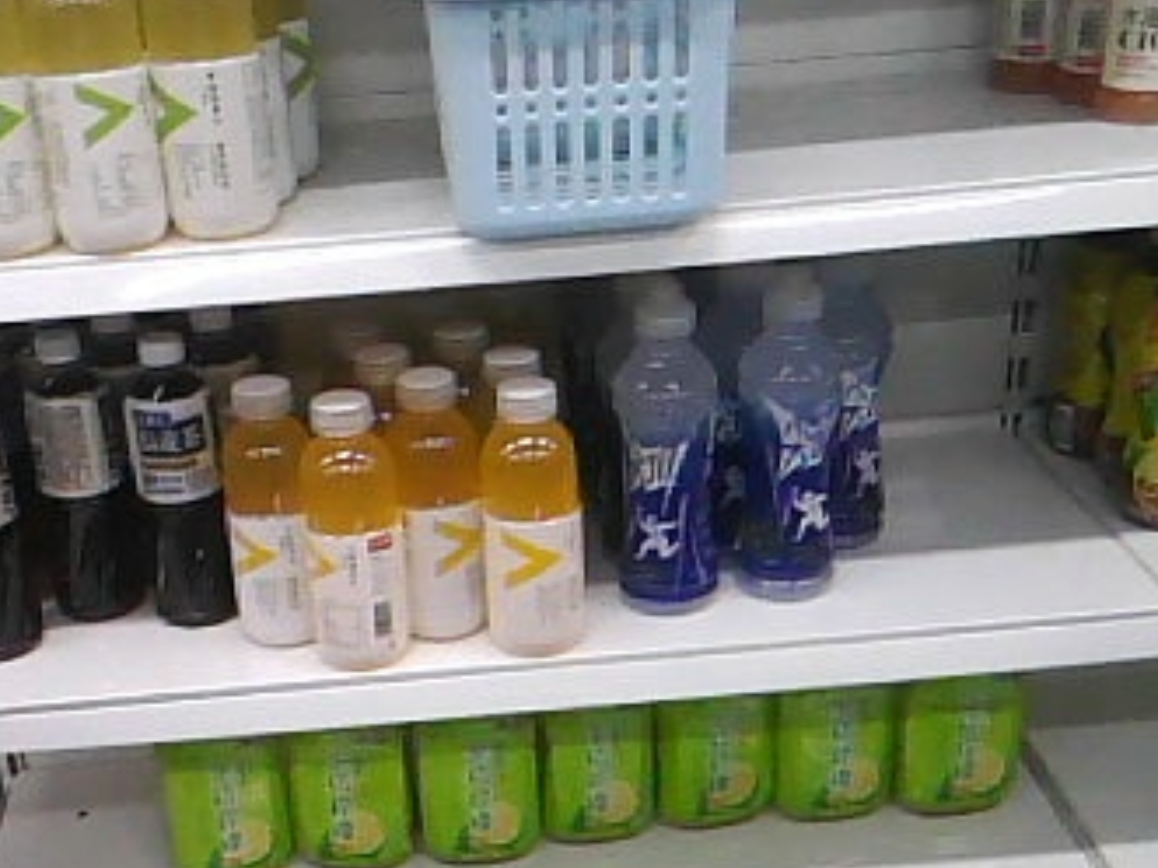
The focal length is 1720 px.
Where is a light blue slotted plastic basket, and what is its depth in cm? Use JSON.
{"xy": [579, 15], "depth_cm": 92.5}
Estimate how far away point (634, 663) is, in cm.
117.1
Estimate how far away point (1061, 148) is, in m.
1.093
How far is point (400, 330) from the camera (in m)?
1.256
